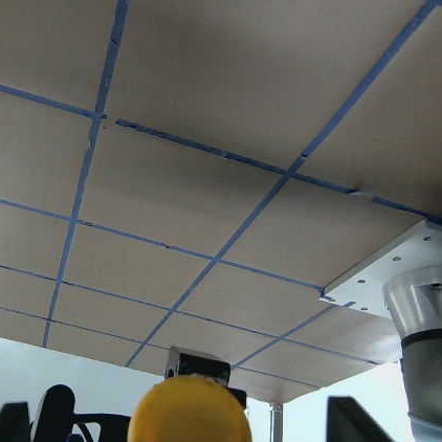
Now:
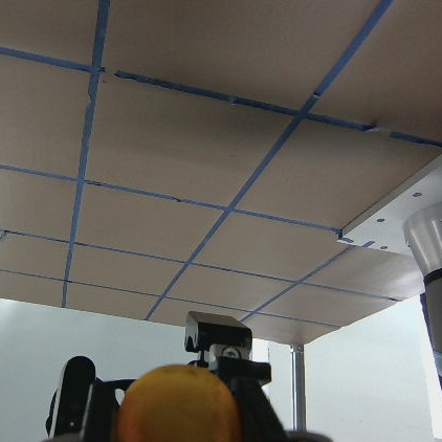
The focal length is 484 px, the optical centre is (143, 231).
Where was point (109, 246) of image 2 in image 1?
[95, 288]
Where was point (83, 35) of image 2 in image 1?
[88, 83]
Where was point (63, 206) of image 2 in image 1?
[54, 244]
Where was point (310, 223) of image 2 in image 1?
[294, 279]
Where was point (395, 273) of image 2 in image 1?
[375, 336]
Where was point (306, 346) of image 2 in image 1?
[285, 405]
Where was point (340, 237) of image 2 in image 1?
[323, 295]
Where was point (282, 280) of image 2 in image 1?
[264, 334]
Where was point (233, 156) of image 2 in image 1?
[222, 208]
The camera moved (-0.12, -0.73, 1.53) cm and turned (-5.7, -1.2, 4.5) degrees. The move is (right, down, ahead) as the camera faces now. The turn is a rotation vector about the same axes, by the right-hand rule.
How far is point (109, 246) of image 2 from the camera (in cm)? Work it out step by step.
In image 1: (95, 288)
Lens distortion: small
Corrected for the turn = (95, 288) rotated by (5.7, 1.2, -4.5) degrees = (108, 243)
Shift in y = 243 - 246 = -3 px, too small to triangulate
Depth ≈ 94.2 cm
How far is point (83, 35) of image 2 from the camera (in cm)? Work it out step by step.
In image 1: (88, 83)
Lens distortion: small
Corrected for the turn = (88, 83) rotated by (5.7, 1.2, -4.5) degrees = (83, 34)
Shift in y = 34 - 35 = -1 px, too small to triangulate
Depth ≈ 48.1 cm
